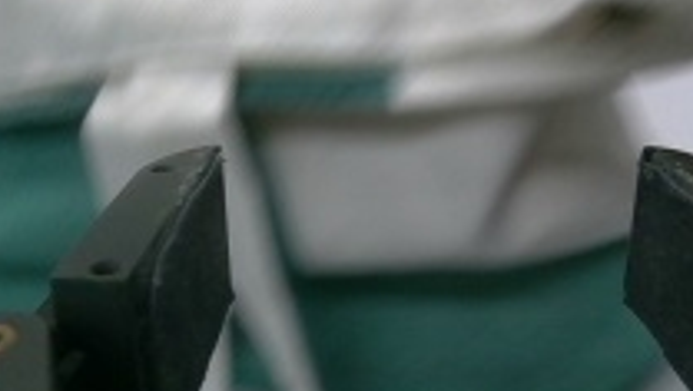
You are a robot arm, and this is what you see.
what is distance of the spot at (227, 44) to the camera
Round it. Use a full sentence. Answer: From the viewpoint of this photo, the spot at (227, 44) is 13 centimetres away.
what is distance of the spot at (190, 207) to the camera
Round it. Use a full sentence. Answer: From the viewpoint of this photo, the spot at (190, 207) is 9 centimetres away.
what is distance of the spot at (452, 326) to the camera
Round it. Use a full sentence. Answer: From the viewpoint of this photo, the spot at (452, 326) is 19 centimetres away.
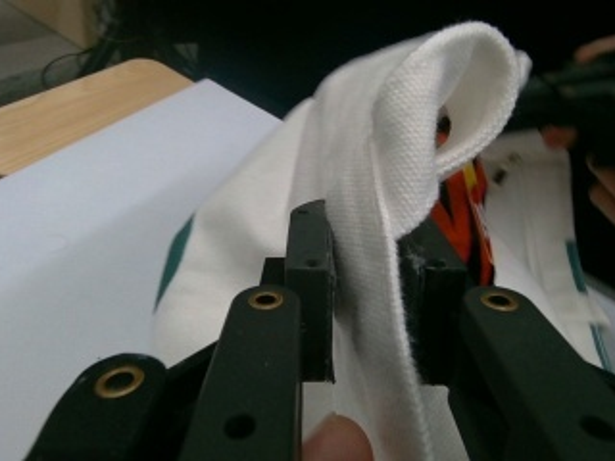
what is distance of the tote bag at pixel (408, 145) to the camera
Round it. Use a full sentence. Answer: From the viewpoint of this photo, the tote bag at pixel (408, 145) is 9 centimetres away.
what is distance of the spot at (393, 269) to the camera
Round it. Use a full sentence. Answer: From the viewpoint of this photo, the spot at (393, 269) is 9 centimetres away.
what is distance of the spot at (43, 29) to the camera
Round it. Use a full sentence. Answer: From the viewpoint of this photo, the spot at (43, 29) is 167 centimetres away.
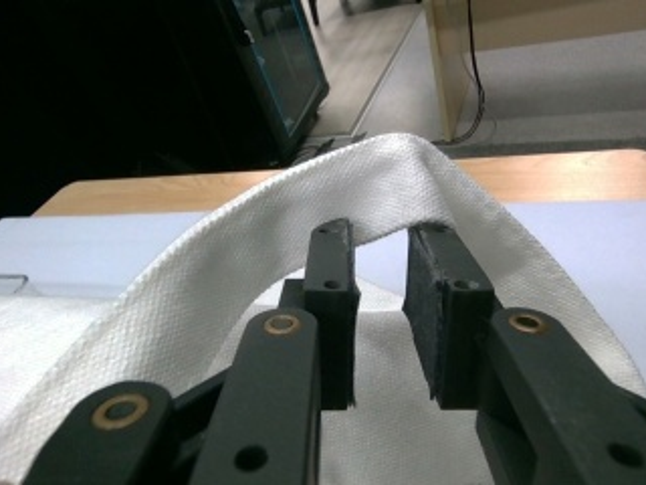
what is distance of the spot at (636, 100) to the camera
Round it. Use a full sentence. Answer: From the viewpoint of this photo, the spot at (636, 100) is 148 centimetres away.
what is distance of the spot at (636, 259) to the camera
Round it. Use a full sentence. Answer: From the viewpoint of this photo, the spot at (636, 259) is 28 centimetres away.
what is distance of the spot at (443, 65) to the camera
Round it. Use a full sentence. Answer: From the viewpoint of this photo, the spot at (443, 65) is 144 centimetres away.
